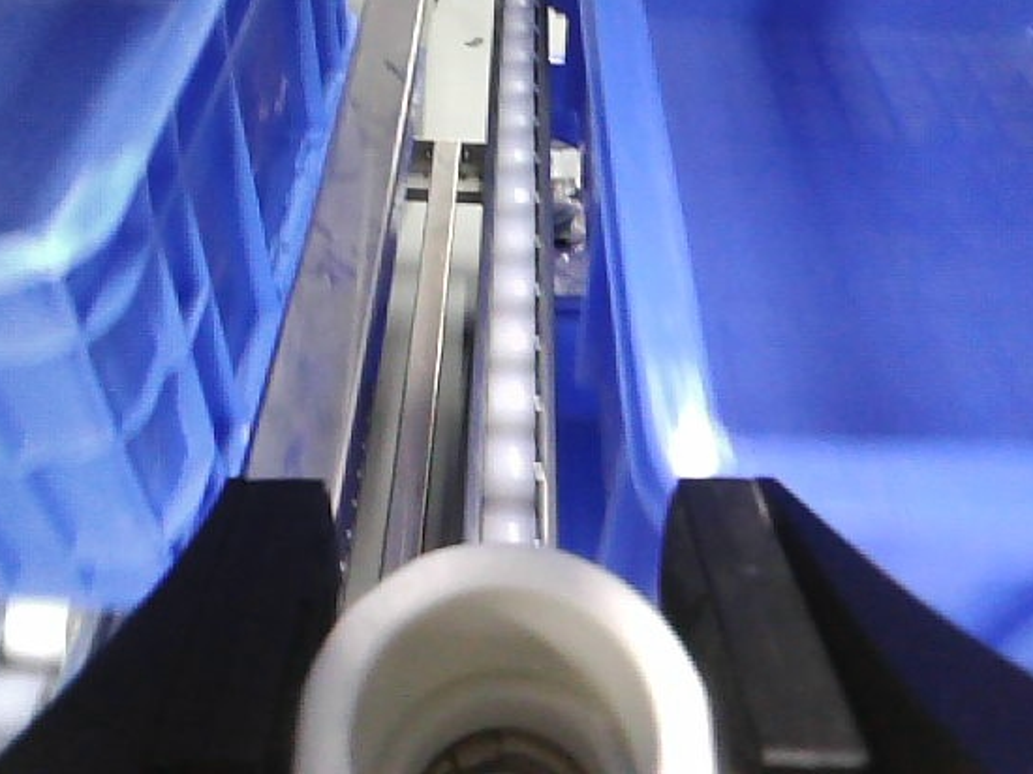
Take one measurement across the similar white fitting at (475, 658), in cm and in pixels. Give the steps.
Actual size ≈ 3.4 cm
Edges: (316, 658), (690, 658)
Apparent size = 690 − 316 = 374 px
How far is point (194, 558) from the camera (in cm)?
9.0
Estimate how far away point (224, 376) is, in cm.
35.1
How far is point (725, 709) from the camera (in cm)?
7.9
